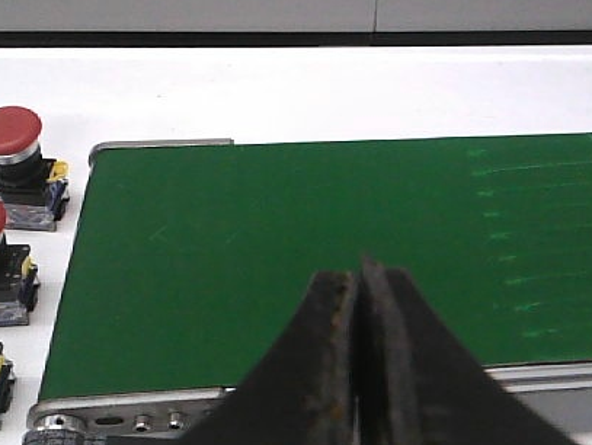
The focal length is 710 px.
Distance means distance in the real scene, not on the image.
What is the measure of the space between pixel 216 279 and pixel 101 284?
0.054 metres

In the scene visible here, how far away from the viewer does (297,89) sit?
0.552 metres

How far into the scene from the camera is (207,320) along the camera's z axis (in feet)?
1.114

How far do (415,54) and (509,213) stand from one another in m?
0.243

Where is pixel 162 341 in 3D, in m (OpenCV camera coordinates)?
(-0.059, 0.052, 0.333)

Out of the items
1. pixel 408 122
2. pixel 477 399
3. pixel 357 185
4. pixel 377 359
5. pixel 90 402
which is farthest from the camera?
pixel 408 122

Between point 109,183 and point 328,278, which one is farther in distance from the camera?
point 109,183

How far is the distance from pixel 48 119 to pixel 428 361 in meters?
0.493

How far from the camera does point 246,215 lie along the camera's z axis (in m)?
0.380

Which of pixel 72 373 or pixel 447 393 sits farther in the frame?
pixel 72 373

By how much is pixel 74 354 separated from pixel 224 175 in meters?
0.122

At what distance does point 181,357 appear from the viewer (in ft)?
1.075

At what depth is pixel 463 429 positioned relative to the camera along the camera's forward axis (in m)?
0.071

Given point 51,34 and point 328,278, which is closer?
point 328,278

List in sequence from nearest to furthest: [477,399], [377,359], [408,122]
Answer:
[477,399] → [377,359] → [408,122]

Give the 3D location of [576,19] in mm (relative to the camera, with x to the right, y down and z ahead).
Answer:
(238, -171, 578)

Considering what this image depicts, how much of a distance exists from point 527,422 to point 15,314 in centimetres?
38.3

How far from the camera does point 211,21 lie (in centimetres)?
57.5

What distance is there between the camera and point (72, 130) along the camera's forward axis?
0.523 m

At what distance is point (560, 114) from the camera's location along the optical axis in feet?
1.740

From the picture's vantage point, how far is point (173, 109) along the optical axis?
53.6 cm

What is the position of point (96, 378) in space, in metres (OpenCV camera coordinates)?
(-0.084, 0.066, 0.322)

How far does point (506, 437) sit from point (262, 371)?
0.029 meters
